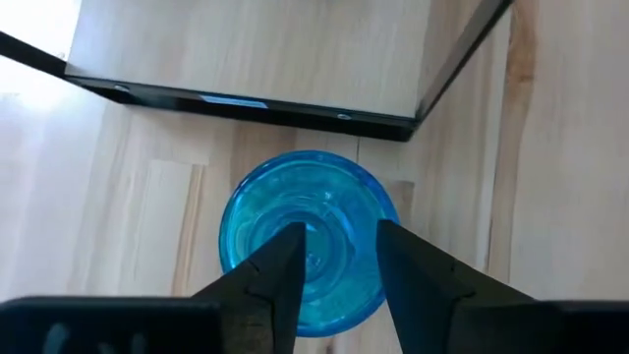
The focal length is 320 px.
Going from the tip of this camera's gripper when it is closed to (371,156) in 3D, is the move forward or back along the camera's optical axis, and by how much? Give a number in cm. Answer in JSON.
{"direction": "forward", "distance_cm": 8.5}

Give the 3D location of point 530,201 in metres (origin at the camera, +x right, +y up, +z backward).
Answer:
(0.123, -0.012, -0.181)

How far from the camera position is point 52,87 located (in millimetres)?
226

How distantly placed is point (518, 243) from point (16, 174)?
0.334m

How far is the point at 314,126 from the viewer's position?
0.194 metres

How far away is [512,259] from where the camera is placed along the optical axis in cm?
18.0

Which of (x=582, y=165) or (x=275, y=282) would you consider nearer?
(x=275, y=282)

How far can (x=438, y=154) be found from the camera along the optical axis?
0.189m

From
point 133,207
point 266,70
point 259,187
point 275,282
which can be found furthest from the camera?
point 133,207

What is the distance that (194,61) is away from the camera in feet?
0.536

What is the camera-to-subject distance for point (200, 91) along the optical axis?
0.534 ft

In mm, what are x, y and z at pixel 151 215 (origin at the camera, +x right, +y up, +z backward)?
(-109, -24, -209)

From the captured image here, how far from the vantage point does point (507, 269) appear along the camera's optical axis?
180 mm

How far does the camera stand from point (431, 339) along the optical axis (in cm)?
6.8

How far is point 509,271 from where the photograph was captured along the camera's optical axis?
0.180m

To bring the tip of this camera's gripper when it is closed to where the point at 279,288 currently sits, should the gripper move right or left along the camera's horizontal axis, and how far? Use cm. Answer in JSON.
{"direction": "left", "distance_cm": 1.7}

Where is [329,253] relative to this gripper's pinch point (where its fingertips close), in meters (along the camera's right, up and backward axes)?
(-0.005, -0.007, -0.005)

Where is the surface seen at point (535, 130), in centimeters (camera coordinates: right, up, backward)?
(12.7, 2.9, -18.4)

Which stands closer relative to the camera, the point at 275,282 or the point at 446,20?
the point at 275,282

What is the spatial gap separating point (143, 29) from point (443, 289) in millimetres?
187

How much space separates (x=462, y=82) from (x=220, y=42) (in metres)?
0.140

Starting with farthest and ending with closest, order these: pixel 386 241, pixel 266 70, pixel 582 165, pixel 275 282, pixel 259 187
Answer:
pixel 582 165
pixel 266 70
pixel 259 187
pixel 386 241
pixel 275 282

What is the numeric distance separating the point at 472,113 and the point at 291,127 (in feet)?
0.359

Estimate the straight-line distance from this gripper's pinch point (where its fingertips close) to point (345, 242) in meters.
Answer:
0.006

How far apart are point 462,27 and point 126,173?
23.7 cm

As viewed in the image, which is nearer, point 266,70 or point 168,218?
point 266,70

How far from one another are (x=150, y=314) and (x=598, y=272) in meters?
0.226
